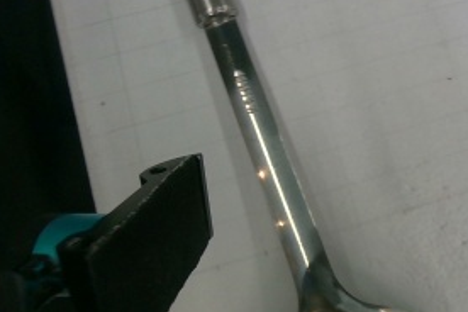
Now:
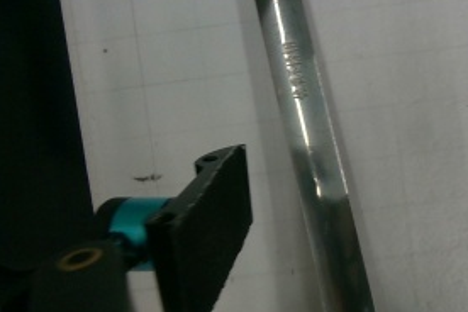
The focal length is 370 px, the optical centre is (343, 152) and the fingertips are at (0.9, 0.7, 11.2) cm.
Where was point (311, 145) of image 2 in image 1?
[266, 147]
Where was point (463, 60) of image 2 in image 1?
[373, 71]
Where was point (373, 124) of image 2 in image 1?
[313, 127]
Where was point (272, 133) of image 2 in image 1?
[236, 145]
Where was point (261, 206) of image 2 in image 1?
[236, 203]
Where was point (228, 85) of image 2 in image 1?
[198, 115]
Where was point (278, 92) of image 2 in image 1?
[237, 114]
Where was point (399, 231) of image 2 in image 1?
[346, 207]
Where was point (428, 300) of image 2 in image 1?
[378, 260]
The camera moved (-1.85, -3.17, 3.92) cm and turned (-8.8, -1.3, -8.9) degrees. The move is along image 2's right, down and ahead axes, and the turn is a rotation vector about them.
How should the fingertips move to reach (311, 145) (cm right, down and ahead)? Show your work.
Match in image 1: (266, 147)
Lens distortion: small
With the camera's turn undone = (266, 147) rotated by (8.8, 1.3, 8.9) degrees = (280, 79)
Shift in y = 79 - 145 = -66 px
Pixels from centre = 79 - 152 = -73 px
Depth = (focal length * move down - pixels from centre * move ahead) / shift = (370 * (-3.17) - (-73) * 3.92) / (-66) = (-1172.9 - (-286.16)) / (-66) = -886.74 / (-66) = 13.4 cm
Right of the camera = (x - centre x) * depth / focal length = (311 - 343) * 13.4 / 370 = -1.2 cm
Down from the camera = (y - centre y) * depth / focal length = (145 - 152) * 13.4 / 370 = -0.3 cm
Offset = (right, down, depth) - fingertips = (-1.2, -0.3, 13.4) - (0.9, 0.7, 11.2) = (-2.1, -1.0, 2.2) cm
Is that point where the fingertips would close? no
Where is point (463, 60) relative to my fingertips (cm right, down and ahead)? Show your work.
Match in image 1: (373, 71)
Lens distortion: small
With the camera's turn undone = (373, 71) rotated by (8.8, 1.3, 8.9) degrees = (400, 16)
Shift in x = 400 - 463 = -63 px
Pixels from centre = 400 - 343 = 57 px
Depth = (focal length * move right - pixels from centre * move ahead) / shift = (370 * (-1.85) - 57 * 3.92) / (-63) = (-684.5 - 223.44) / (-63) = -907.94 / (-63) = 14.4 cm
Right of the camera = (x - centre x) * depth / focal length = (463 - 343) * 14.4 / 370 = 4.7 cm
Down from the camera = (y - centre y) * depth / focal length = (60 - 152) * 14.4 / 370 = -3.6 cm
Offset = (right, down, depth) - fingertips = (4.7, -3.6, 14.4) - (0.9, 0.7, 11.2) = (3.8, -4.3, 3.2) cm
Is that point where the fingertips would close? no
